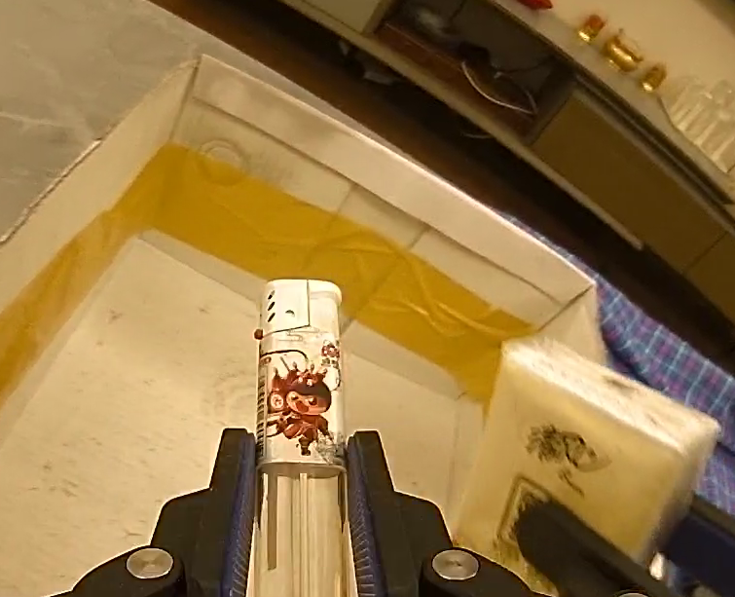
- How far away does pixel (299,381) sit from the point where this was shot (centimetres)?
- Maybe 13 cm.
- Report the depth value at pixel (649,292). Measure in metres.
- 1.67 m.
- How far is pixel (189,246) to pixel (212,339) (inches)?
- About 2 in apart.
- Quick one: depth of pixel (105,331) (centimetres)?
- 27 cm.
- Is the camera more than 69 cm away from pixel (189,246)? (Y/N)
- N
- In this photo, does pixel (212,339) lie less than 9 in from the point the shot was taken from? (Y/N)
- N
